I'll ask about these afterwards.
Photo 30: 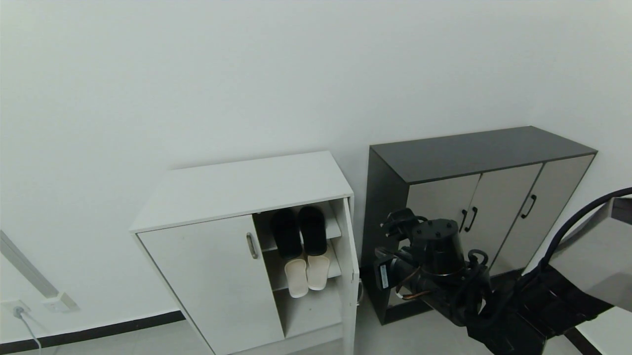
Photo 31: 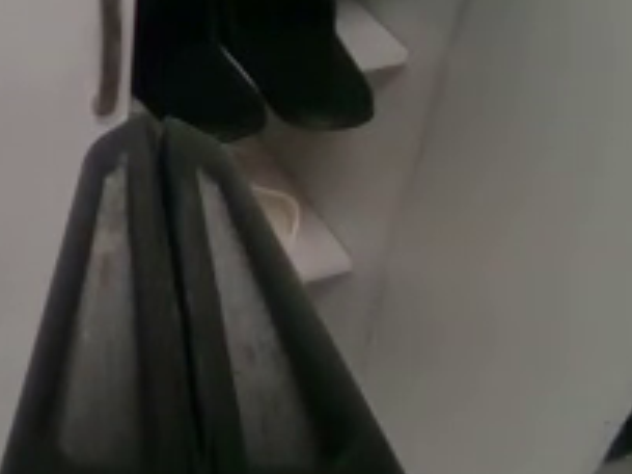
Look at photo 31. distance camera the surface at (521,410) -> about 69.8 centimetres
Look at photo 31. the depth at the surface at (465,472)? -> about 76.8 centimetres
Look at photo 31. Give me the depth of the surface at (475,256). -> about 70.2 centimetres
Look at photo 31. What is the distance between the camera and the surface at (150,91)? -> about 60.9 centimetres
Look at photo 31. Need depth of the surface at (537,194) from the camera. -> about 63.6 centimetres
